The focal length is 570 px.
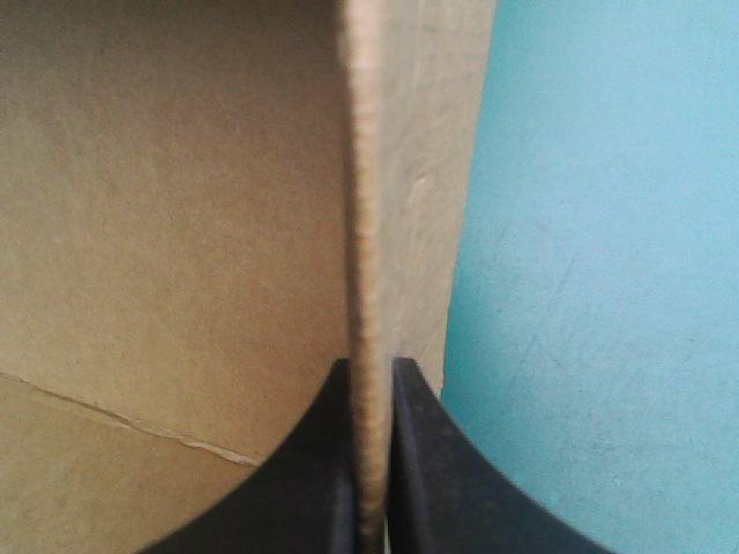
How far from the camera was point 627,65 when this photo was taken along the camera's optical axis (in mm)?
394

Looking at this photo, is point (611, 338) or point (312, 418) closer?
point (312, 418)

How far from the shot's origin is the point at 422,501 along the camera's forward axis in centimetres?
7.0

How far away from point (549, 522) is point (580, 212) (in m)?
0.335

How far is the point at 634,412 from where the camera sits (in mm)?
338

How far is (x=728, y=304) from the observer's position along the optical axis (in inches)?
13.55

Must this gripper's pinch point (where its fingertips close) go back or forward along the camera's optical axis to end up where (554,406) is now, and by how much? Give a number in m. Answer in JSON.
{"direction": "forward", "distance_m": 0.221}

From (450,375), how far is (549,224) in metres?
0.118

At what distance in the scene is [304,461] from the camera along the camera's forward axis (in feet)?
0.262

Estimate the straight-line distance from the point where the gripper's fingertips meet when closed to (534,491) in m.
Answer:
0.257

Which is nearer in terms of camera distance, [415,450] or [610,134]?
[415,450]

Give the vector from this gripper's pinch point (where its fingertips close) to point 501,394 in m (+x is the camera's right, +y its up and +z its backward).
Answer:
(0.081, -0.056, -0.229)

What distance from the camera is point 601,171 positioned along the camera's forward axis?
14.91 inches

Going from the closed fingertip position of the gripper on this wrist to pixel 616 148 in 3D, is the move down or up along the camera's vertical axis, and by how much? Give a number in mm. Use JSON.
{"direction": "up", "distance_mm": 100}

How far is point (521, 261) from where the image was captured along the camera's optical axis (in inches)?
14.70

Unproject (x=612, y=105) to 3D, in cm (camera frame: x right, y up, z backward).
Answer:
(16.5, 9.8, -38.9)

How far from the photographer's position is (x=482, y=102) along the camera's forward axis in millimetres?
408

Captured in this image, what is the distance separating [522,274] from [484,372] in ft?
0.223

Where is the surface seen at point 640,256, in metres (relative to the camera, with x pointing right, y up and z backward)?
(0.170, -0.004, -0.360)

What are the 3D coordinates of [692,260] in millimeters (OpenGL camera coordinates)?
(199, -6, -354)

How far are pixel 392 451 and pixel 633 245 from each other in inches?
12.45

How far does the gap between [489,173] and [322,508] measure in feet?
1.139

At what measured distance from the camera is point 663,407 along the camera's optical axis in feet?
1.103

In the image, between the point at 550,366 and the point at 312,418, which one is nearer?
the point at 312,418
